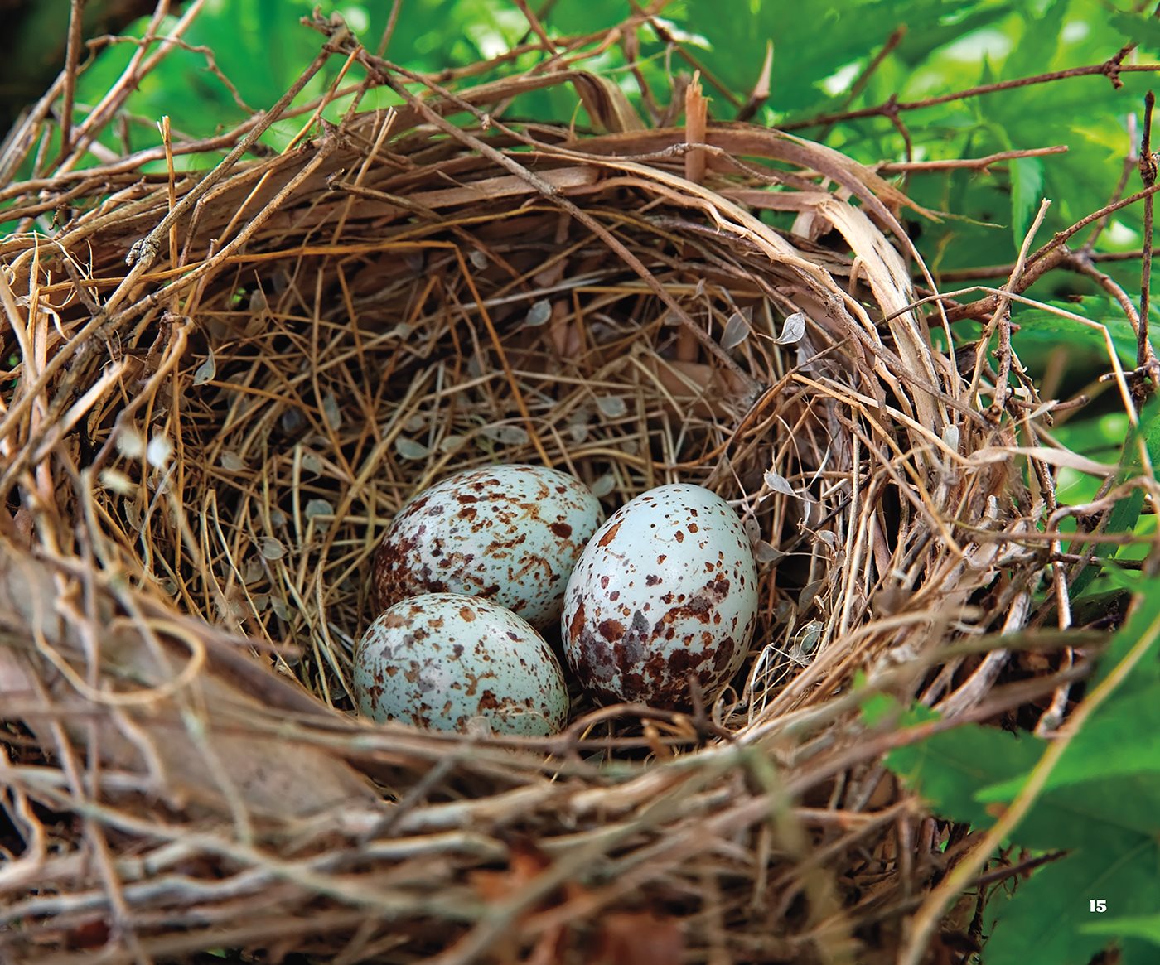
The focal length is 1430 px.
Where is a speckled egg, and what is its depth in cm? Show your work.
Pixel: (490, 539)
Edge pixels: (374, 565), (601, 518)
Apparent size = √((601 − 374)² + (565 − 518)²) = 232 px
Real size ≈ 2.8 cm
Depth = focal length × real size / apparent size = 1430 × 2.8 / 232 = 17.3 cm
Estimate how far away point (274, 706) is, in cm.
12.4
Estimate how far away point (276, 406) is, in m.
0.179
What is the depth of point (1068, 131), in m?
0.172
